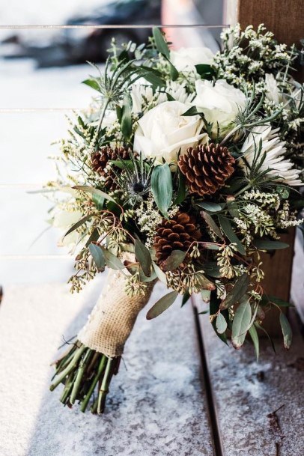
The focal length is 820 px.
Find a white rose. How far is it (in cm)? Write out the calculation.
Location: (168, 132)
Endpoints: (134, 144), (201, 120)
Size in the image = √((201 − 134)² + (144 − 120)²) = 71 px
Physical size ≈ 7.9 cm
Depth = focal length × physical size / size in the image = 820 × 7.9 / 71 = 91.2 cm
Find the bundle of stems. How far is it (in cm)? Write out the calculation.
Location: (84, 377)
Endpoints: (78, 341), (92, 412)
Size in the image = √((92 − 78)² + (412 − 341)²) = 72 px
Physical size ≈ 9.4 cm
Depth = focal length × physical size / size in the image = 820 × 9.4 / 72 = 107.1 cm
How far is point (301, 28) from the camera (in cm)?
103.3
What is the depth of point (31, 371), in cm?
111.1
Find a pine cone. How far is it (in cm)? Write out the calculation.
Location: (206, 168)
Endpoints: (186, 177), (231, 156)
Size in the image = √((231 − 186)² + (177 − 156)²) = 50 px
Physical size ≈ 5.4 cm
Depth = focal length × physical size / size in the image = 820 × 5.4 / 50 = 88.6 cm
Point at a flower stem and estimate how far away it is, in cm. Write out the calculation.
Location: (93, 383)
Endpoints: (81, 411), (105, 356)
Size in the image = √((105 − 81)² + (411 − 356)²) = 60 px
Physical size ≈ 7.6 cm
Depth = focal length × physical size / size in the image = 820 × 7.6 / 60 = 103.9 cm
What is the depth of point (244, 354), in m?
1.14
